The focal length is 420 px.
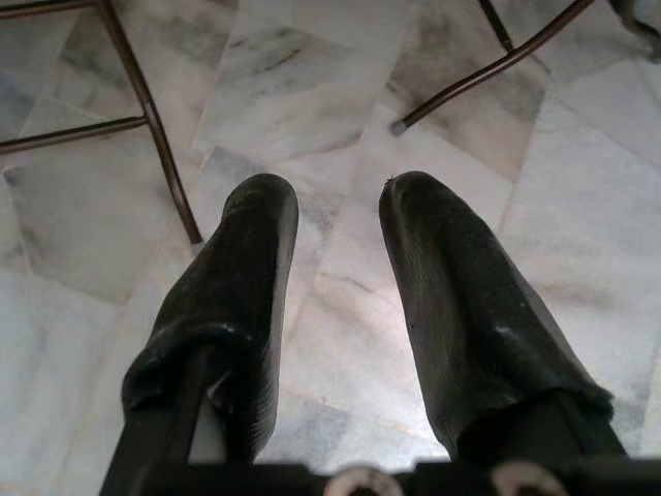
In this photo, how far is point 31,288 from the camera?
0.694m

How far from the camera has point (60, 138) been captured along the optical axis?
2.187 feet

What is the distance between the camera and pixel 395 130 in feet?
2.703

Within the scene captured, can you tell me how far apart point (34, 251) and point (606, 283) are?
102.8 centimetres

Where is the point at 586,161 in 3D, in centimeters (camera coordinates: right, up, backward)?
(51.6, 16.0, -83.6)

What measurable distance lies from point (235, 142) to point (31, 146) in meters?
0.332

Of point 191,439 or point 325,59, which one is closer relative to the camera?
point 191,439

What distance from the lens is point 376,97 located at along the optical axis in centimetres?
85.4

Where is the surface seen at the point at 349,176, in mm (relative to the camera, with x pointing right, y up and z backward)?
(37, 124, -795)

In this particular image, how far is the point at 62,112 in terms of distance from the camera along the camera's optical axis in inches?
32.87

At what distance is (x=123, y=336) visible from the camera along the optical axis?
671 mm

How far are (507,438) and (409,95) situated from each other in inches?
33.84

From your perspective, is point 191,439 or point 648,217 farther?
point 648,217

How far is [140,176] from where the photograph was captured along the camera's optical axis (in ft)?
2.595

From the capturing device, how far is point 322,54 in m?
0.882

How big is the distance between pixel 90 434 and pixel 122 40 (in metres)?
0.589

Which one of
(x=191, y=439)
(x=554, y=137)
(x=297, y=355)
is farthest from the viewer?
(x=554, y=137)

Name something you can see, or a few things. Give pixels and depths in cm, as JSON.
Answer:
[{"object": "worktop leg", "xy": [151, 123], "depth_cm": 67.5}]
